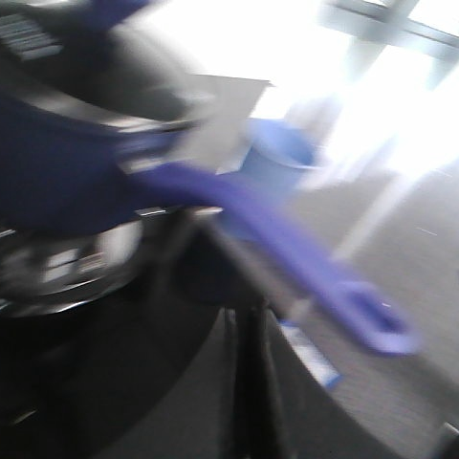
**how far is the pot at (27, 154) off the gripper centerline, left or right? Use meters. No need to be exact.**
left: 0.11 m

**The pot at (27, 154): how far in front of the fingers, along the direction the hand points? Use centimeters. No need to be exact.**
~15 cm

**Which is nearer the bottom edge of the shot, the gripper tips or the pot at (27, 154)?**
the gripper tips

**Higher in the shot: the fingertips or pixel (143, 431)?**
the fingertips

